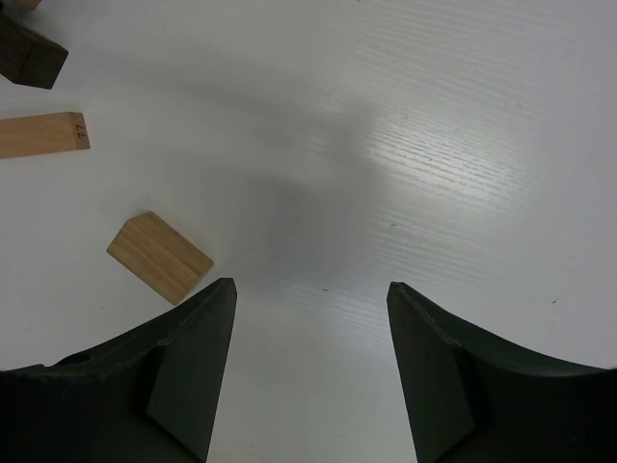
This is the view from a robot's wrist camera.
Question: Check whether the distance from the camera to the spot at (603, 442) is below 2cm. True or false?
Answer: false

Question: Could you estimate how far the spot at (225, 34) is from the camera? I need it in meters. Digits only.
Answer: 0.235

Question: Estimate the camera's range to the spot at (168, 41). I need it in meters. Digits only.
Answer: 0.239

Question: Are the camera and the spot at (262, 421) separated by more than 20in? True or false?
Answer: false

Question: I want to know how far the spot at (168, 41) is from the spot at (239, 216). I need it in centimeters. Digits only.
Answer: 12.0

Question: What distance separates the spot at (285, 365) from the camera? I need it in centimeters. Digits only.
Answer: 29.0

